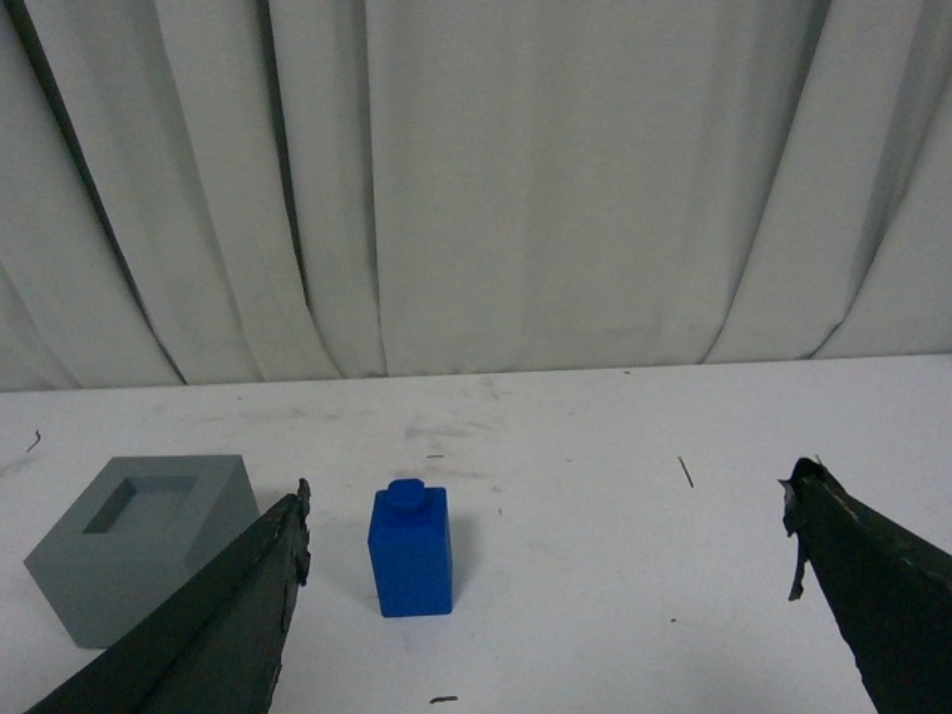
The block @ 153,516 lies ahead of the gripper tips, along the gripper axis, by 0.19 m.
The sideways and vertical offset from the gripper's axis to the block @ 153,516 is 0.21 m to the left and 0.20 m down.
